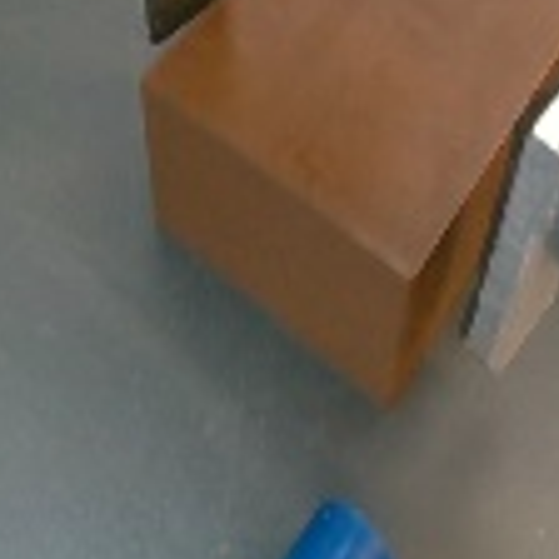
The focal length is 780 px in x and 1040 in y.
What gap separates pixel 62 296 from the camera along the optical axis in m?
0.159

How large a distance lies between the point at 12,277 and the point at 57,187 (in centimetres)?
2.1

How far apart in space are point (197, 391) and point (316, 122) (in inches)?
1.73

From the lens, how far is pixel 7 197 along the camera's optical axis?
172 mm

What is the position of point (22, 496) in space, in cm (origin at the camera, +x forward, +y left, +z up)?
(13.6, 4.5, -2.9)

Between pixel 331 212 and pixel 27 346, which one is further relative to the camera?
pixel 27 346

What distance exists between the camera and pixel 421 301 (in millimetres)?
135

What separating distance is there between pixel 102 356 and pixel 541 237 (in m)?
0.083

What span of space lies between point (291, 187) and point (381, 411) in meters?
0.038

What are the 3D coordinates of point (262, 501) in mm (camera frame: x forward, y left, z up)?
(138, 3, -29)

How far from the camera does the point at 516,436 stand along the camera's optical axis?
14.6 centimetres

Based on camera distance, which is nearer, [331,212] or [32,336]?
[331,212]

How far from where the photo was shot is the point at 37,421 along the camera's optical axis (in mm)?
144

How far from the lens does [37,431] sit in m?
0.143

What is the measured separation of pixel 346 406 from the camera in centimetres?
14.8

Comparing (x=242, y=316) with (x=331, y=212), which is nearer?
(x=331, y=212)

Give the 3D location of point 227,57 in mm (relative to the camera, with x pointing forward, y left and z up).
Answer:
(149, 10, 32)

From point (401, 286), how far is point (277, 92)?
3.8 centimetres

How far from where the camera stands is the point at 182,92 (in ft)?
0.473

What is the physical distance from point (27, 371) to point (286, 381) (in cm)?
5.0

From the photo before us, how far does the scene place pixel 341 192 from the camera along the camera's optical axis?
133mm
